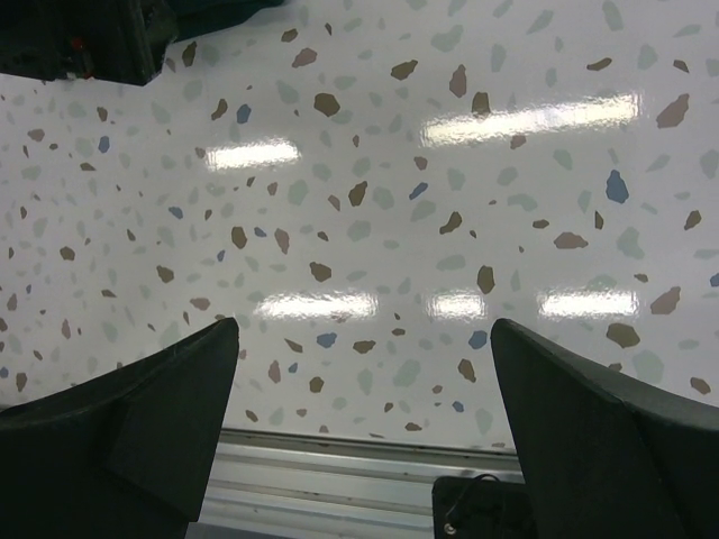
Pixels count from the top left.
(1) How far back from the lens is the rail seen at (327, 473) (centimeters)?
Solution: approximately 38.6 cm
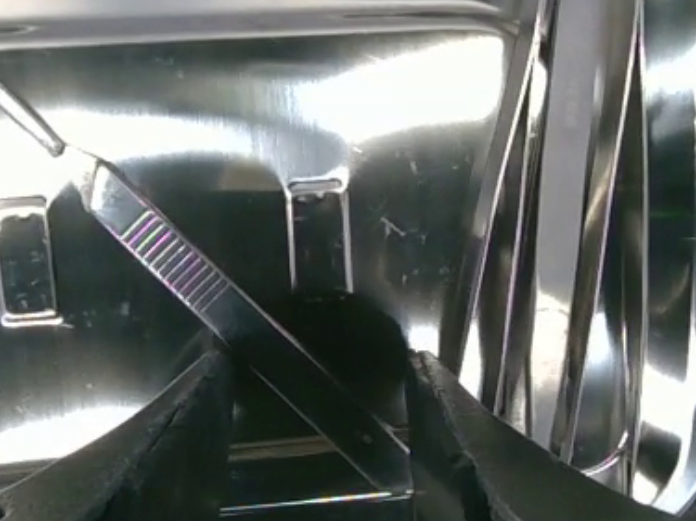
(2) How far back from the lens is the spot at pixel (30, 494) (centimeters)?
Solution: approximately 8.2 cm
